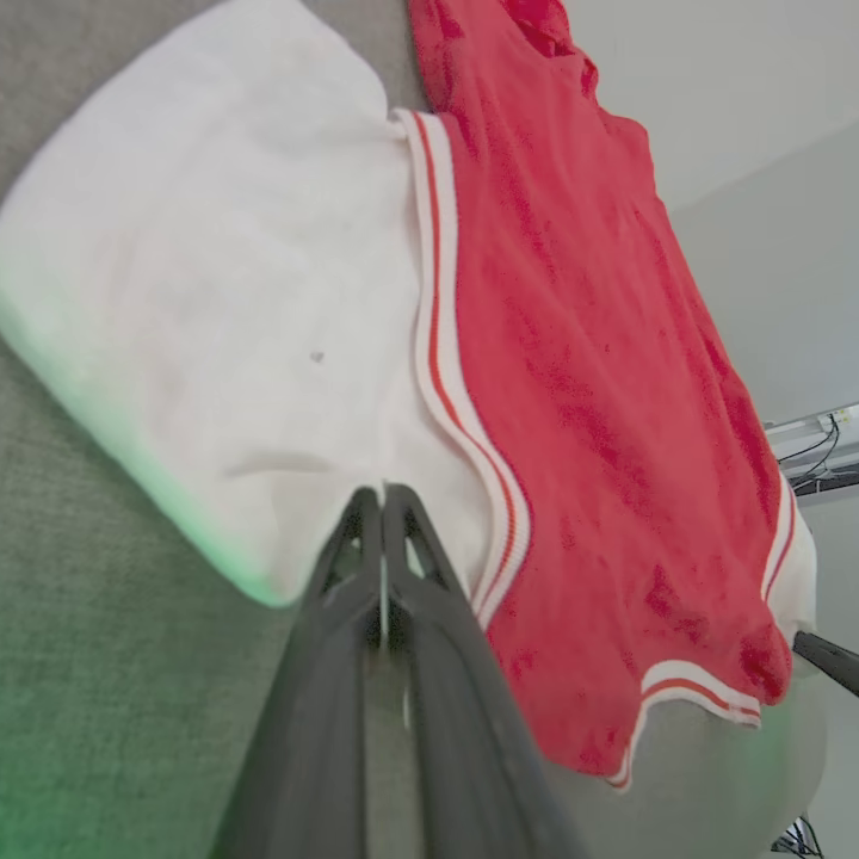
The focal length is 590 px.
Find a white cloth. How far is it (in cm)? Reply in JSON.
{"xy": [171, 264], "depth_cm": 10.8}
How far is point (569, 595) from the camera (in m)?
0.174
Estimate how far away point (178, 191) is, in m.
0.112
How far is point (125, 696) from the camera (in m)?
0.097
